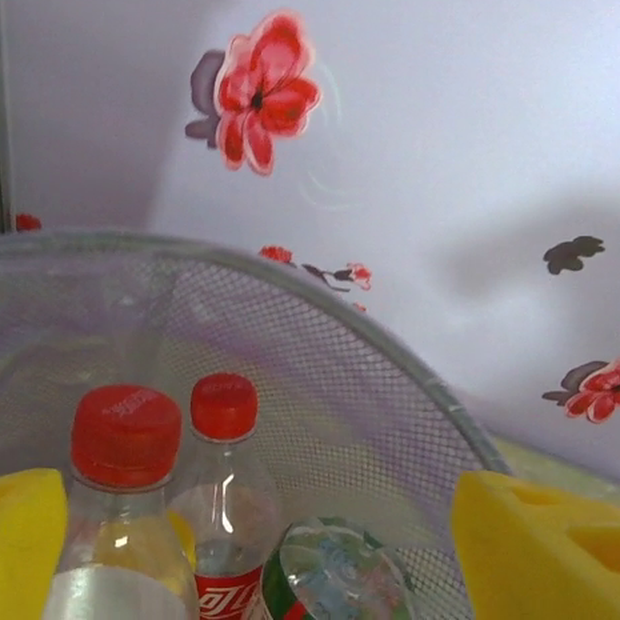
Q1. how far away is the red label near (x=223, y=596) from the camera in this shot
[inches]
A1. About 9.3 inches

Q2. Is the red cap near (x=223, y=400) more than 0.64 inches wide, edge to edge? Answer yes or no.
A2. Yes

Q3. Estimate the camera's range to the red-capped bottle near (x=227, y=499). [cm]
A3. About 23.3 centimeters

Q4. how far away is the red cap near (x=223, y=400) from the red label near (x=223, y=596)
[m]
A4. About 0.092 meters

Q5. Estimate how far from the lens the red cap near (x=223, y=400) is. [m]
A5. About 0.227 meters

